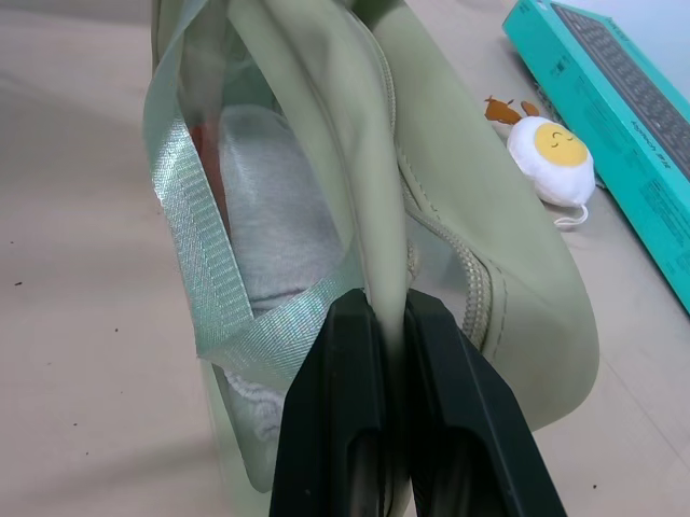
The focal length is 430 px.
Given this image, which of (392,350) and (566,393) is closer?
(392,350)

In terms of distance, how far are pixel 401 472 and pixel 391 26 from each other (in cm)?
12.7

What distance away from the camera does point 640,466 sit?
26.1cm

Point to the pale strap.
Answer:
(205, 268)

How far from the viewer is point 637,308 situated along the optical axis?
1.124 ft

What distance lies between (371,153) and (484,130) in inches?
1.55

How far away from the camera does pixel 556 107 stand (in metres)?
0.470

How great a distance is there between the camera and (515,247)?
3.99 inches

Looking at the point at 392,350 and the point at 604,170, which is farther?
the point at 604,170

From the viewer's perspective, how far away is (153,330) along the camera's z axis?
214 millimetres

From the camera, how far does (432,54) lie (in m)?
0.130

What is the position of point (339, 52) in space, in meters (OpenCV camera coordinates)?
(0.000, -0.054, 0.111)

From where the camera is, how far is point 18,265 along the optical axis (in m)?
0.213

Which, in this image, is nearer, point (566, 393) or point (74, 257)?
point (566, 393)

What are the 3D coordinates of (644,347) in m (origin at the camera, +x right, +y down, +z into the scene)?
(0.233, 0.068, 0.321)

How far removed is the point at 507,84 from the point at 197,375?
1.553 ft

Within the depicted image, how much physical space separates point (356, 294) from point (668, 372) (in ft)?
1.112

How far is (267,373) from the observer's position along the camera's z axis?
128 millimetres
